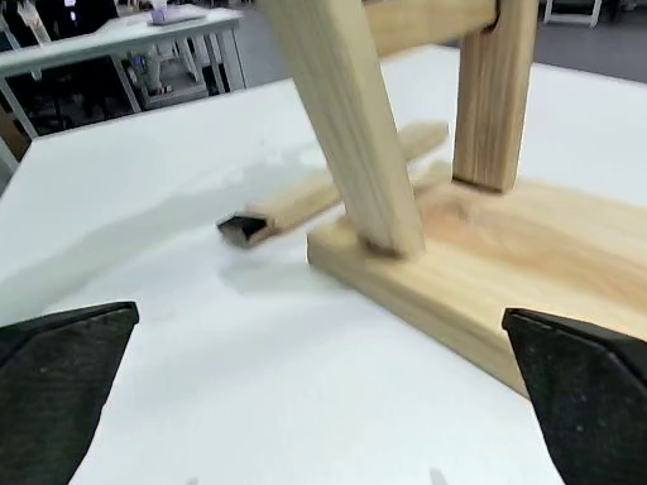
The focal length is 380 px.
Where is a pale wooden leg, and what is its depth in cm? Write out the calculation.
Pixel: (497, 56)
Edges: (460, 73), (528, 76)
Span in pixels = √((528 − 460)² + (76 − 73)²) = 68 px
Physical span ≈ 3.9 cm
Depth = focal length × physical span ÷ span in pixels = 380 × 3.9 ÷ 68 = 21.8 cm
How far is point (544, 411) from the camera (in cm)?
8.3
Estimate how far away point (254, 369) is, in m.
0.19
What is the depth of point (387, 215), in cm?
19.8
